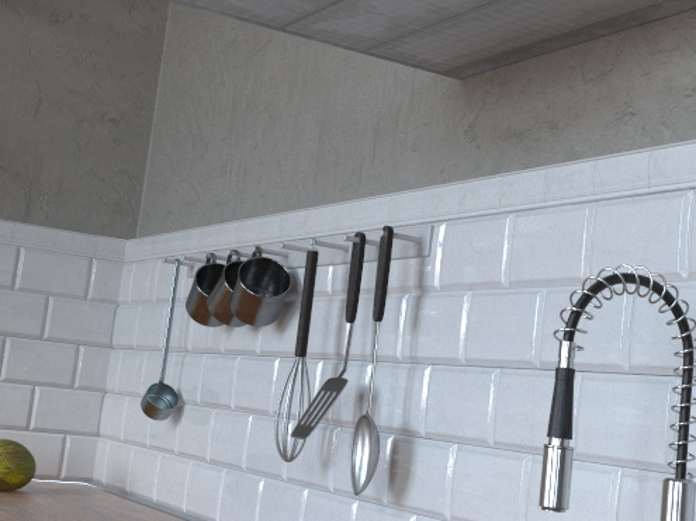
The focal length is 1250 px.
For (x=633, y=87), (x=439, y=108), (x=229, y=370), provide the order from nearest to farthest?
1. (x=633, y=87)
2. (x=439, y=108)
3. (x=229, y=370)

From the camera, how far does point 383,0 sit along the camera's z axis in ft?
5.82

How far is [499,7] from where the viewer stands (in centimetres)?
174

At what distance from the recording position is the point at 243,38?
10.1ft

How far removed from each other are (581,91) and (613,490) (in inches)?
23.8

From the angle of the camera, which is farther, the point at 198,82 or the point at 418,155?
the point at 198,82

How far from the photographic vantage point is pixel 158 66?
360 centimetres

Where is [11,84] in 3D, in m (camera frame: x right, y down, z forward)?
(-0.91, -0.48, 3.39)

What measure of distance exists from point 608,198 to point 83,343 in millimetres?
2049

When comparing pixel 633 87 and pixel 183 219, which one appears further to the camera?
pixel 183 219

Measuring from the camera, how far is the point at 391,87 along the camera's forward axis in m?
2.38

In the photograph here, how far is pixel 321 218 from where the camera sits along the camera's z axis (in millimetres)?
2451

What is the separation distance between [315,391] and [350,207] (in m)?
0.35

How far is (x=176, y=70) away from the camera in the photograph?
3487 mm

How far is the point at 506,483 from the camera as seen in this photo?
1800 mm

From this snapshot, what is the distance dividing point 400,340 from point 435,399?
16 centimetres

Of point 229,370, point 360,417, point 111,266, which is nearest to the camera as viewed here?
point 360,417

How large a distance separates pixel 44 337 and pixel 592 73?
1991 mm

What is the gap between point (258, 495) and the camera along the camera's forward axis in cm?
251

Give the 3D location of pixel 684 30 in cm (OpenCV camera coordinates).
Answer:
(46, -32, 167)

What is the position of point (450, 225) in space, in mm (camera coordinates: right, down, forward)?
(169, -58, 2039)

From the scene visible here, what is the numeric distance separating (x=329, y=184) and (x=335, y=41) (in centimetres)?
57

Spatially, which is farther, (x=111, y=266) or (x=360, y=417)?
(x=111, y=266)
